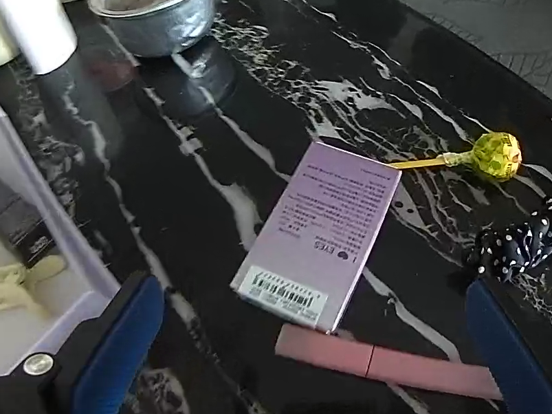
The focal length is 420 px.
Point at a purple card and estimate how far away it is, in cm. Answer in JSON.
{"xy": [302, 266], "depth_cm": 18.3}
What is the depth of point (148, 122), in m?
0.260
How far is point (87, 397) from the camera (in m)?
0.065
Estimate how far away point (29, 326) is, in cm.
17.5
